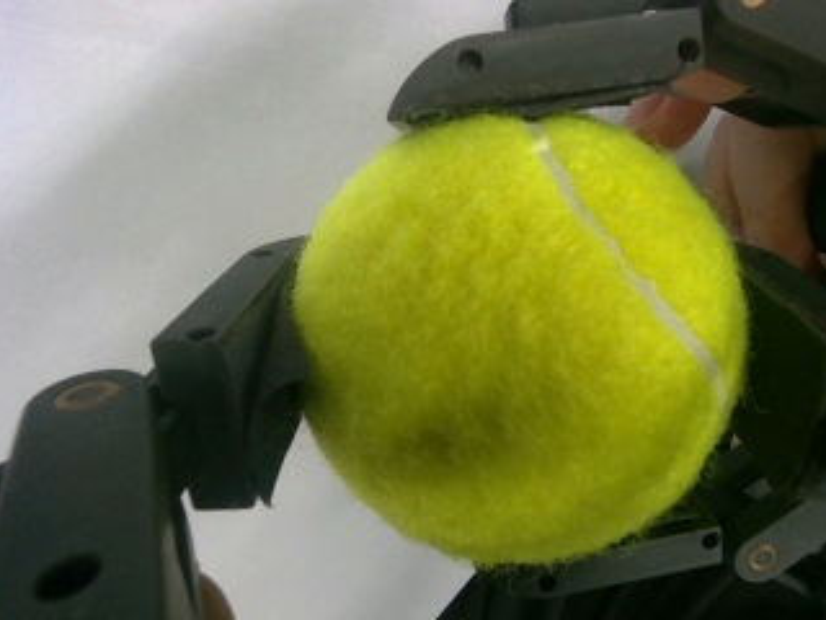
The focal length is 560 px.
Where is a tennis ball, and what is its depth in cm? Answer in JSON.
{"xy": [520, 311], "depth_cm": 5.7}
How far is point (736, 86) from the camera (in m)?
0.10
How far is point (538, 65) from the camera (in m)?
0.08
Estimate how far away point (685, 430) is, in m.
0.06
